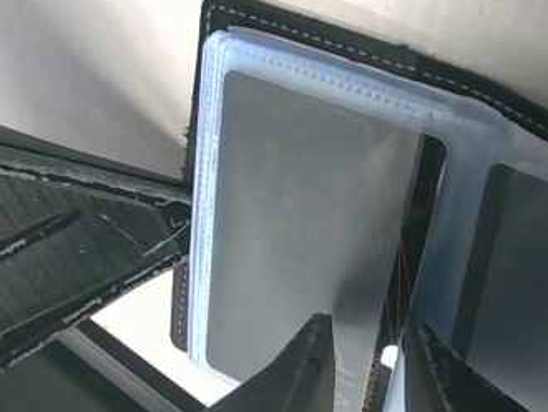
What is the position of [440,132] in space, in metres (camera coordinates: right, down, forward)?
(0.033, -0.015, 0.126)

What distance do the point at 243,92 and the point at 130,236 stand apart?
50mm

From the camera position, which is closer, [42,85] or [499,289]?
[499,289]

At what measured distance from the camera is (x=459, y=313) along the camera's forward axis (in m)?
0.135

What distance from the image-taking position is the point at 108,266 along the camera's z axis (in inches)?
6.84

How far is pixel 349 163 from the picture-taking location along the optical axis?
14.2 cm

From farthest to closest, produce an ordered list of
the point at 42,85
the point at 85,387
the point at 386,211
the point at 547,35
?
the point at 85,387 → the point at 42,85 → the point at 386,211 → the point at 547,35

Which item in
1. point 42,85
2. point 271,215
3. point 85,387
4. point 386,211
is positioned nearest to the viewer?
point 386,211

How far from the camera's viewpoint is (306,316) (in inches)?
6.41

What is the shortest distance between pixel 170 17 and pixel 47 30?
5.4cm

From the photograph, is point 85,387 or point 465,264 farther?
point 85,387

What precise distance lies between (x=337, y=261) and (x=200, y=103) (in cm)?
5.0

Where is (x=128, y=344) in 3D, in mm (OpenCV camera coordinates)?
(-51, 50, 239)

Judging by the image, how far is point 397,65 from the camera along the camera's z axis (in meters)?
0.137

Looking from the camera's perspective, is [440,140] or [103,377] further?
[103,377]

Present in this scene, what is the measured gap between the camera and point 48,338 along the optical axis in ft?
0.563

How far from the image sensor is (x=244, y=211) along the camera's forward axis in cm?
16.4

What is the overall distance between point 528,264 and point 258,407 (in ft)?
0.211

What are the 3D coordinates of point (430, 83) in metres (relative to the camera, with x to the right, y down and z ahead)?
(0.033, -0.025, 0.133)

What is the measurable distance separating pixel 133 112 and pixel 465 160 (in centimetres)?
10.7

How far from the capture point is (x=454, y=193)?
0.127 meters

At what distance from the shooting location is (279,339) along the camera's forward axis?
17.1cm

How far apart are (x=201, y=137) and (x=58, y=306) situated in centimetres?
5.7
